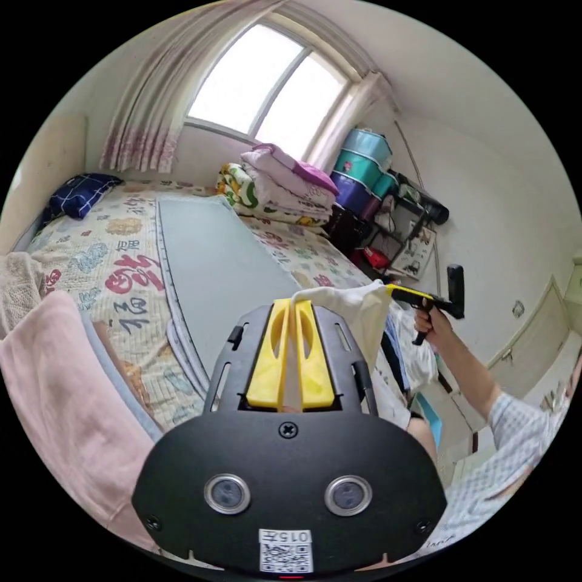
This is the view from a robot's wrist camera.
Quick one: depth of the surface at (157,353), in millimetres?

345 millimetres

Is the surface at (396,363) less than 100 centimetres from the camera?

Yep

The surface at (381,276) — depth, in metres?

2.225 metres

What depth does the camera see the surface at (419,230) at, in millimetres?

1832 millimetres

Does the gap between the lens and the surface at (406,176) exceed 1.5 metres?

Yep

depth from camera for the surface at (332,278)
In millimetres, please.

1140 millimetres

